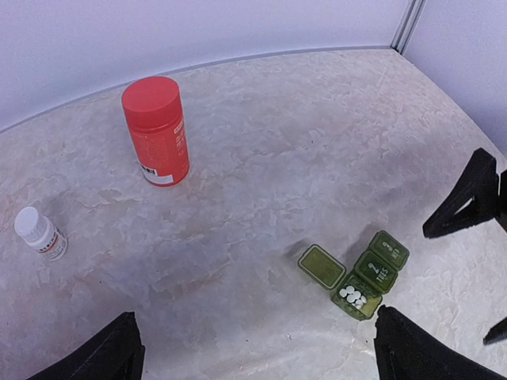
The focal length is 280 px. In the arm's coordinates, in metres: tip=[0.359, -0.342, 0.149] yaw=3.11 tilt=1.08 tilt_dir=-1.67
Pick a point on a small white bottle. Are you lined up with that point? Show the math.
Small white bottle: at (34, 227)
Spot straight below the gripper: (237, 349)
Offset right in the picture ≈ -0.181 m
Offset up in the picture ≈ 0.071 m
Picture right, in the arm's axes = (cos(yaw), sin(yaw)) = (cos(3.11), sin(3.11)) = (-1.000, 0.032)
Picture up, in the arm's axes = (-sin(yaw), cos(yaw)) = (-0.032, -1.000)
Move = offset right × picture right + offset up × picture up = -0.181 × (-1.000, 0.032) + 0.071 × (-0.032, -1.000) = (0.179, -0.077) m
New position = tip + move = (0.359, -0.342) + (0.179, -0.077) = (0.538, -0.419) m
Length of the move = √(0.179² + (-0.077)²) = 0.195 m
Lined up (within 0.02 m)? 0.195 ≥ 0.02, so no
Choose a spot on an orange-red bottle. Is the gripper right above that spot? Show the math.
Orange-red bottle: at (150, 100)
Spot straight below the gripper: (237, 349)
Offset right in the picture ≈ -0.081 m
Offset up in the picture ≈ 0.170 m
Picture right, in the arm's axes = (cos(yaw), sin(yaw)) = (cos(3.11), sin(3.11)) = (-1.000, 0.032)
Picture up, in the arm's axes = (-sin(yaw), cos(yaw)) = (-0.032, -1.000)
Move = offset right × picture right + offset up × picture up = -0.081 × (-1.000, 0.032) + 0.170 × (-0.032, -1.000) = (0.076, -0.173) m
New position = tip + move = (0.359, -0.342) + (0.076, -0.173) = (0.435, -0.515) m
Length of the move = √(0.076² + (-0.173)²) = 0.189 m
Lined up (within 0.02 m)? 0.189 ≥ 0.02, so no
